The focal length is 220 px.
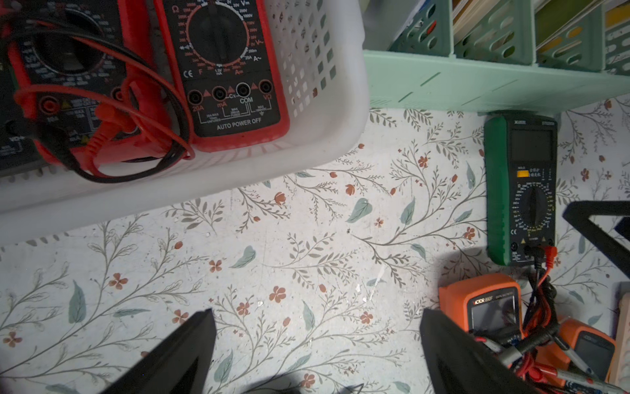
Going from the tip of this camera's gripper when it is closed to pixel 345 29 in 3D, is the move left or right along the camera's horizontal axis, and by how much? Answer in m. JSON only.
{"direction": "right", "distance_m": 0.019}

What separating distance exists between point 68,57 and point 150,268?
15.9cm

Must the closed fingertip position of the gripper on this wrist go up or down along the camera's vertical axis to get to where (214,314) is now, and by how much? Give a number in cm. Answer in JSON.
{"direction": "down", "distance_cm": 5.8}

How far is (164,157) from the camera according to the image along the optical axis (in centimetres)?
15.1

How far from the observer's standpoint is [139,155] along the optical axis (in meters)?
0.156

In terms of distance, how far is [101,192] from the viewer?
0.107 metres

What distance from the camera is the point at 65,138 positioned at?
13.9cm

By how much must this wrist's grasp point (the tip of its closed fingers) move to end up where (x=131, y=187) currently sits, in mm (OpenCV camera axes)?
(-90, -54, 13)

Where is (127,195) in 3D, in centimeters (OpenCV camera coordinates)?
(-9.1, 0.0, 10.7)

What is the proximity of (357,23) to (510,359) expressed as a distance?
0.327 meters

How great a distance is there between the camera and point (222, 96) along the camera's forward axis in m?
0.179

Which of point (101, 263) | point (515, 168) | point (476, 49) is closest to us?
point (101, 263)

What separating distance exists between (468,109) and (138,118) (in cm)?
32.1

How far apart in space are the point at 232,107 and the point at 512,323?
0.352 meters

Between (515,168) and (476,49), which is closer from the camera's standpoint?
(476,49)

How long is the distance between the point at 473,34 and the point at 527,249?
23.7 cm

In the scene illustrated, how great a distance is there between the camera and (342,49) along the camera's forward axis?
0.438 feet

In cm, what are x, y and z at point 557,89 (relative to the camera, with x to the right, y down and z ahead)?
(23.8, -9.8, 21.5)

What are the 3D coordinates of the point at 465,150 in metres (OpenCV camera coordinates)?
(0.188, -0.053, 0.272)

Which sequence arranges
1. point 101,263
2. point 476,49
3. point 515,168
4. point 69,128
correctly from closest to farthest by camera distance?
1. point 69,128
2. point 101,263
3. point 476,49
4. point 515,168

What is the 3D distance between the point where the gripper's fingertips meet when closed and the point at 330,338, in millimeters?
175

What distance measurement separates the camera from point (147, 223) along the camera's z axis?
203mm

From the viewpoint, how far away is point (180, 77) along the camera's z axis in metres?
0.172

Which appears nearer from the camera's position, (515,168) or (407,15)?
(407,15)

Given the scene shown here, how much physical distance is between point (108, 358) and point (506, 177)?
44.6cm

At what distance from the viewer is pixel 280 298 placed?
22.9 centimetres

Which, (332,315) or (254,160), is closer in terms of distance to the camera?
(254,160)
